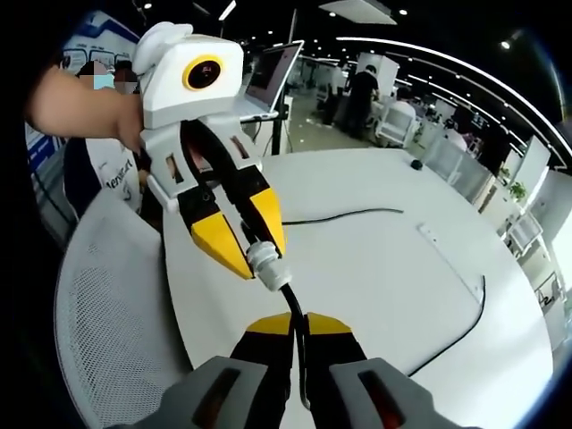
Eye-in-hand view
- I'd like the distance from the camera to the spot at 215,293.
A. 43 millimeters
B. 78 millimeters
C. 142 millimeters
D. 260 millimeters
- D
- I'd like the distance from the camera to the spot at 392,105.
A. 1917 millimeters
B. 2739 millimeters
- A
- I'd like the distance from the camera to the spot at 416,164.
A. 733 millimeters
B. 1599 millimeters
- A
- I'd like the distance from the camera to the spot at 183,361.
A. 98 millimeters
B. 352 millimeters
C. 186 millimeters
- C
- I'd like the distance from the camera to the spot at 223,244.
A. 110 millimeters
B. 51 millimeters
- A
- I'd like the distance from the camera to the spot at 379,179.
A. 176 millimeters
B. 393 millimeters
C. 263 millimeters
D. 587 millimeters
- D
